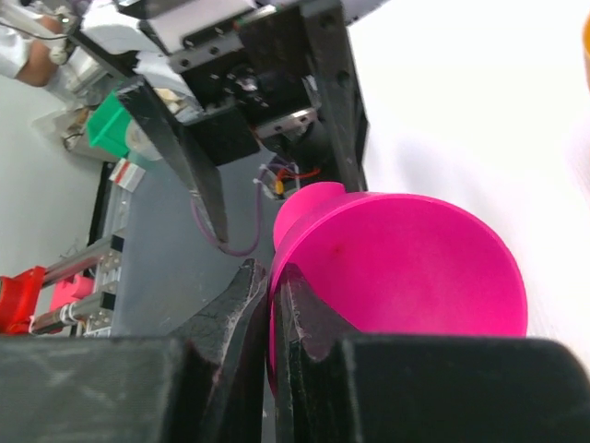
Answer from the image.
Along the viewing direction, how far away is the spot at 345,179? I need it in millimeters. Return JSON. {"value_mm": 248}
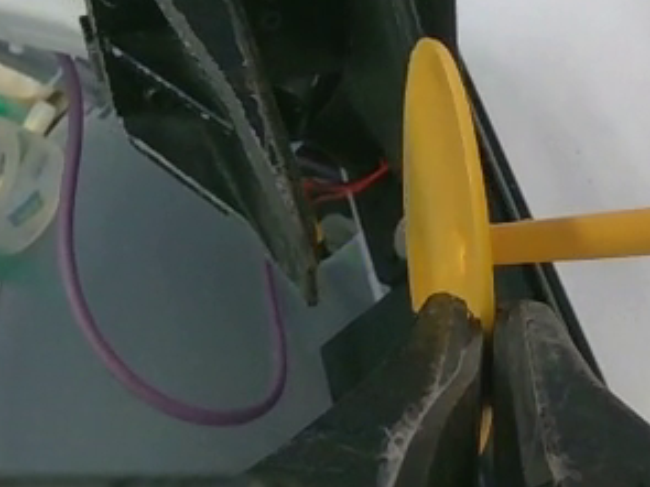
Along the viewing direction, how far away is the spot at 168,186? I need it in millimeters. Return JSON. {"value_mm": 731}
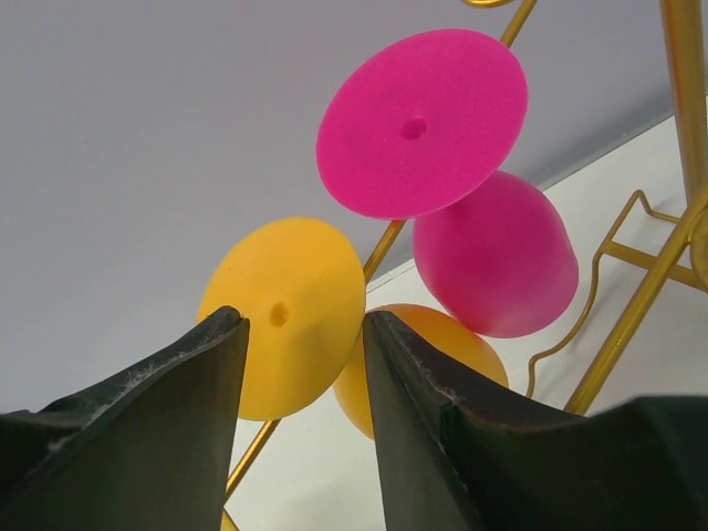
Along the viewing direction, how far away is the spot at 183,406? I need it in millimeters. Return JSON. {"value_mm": 82}
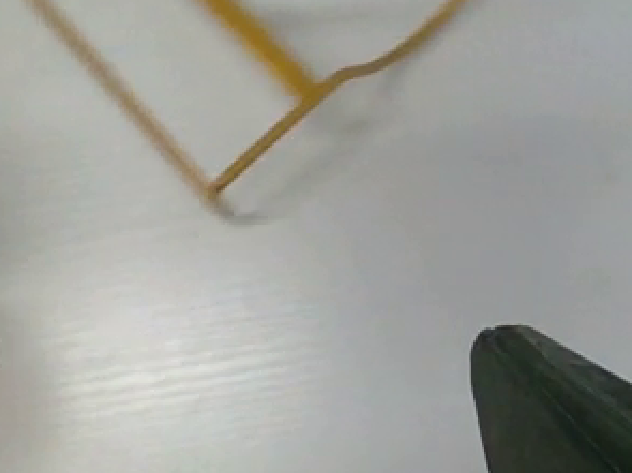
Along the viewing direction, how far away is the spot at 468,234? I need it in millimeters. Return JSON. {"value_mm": 393}
